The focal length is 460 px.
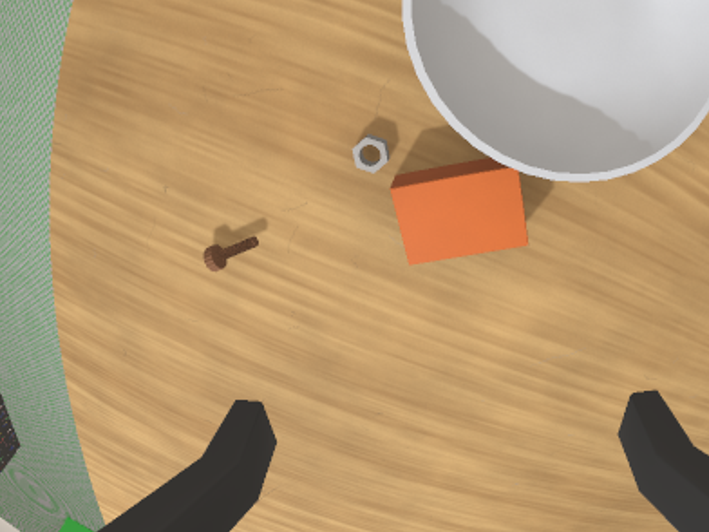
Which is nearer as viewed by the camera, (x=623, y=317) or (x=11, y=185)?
(x=623, y=317)

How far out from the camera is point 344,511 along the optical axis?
0.997 feet

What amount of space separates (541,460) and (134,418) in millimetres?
281

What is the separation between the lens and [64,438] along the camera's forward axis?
1768 millimetres

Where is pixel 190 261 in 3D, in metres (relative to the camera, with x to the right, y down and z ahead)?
(-0.083, -0.002, 0.223)

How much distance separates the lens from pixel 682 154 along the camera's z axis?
0.496 ft

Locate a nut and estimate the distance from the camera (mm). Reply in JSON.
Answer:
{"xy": [364, 161], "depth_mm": 178}

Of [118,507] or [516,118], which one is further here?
[118,507]

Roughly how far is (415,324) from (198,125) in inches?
5.32

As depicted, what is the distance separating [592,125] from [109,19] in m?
0.216

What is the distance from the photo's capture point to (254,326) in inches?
9.20

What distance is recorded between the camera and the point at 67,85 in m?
0.192

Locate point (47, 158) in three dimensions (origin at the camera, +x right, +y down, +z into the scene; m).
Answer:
(-0.881, -0.286, 1.080)

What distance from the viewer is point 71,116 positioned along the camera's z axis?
19.9 centimetres

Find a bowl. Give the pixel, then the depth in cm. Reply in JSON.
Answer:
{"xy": [568, 42], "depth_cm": 14.0}

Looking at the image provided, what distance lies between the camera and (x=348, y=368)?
0.770 feet

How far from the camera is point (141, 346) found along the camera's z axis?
260 mm

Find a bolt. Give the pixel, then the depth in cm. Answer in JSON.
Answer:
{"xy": [219, 254], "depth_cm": 20.8}

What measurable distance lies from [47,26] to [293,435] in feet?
4.047

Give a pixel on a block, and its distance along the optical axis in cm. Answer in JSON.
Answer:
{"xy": [460, 210], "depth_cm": 16.5}
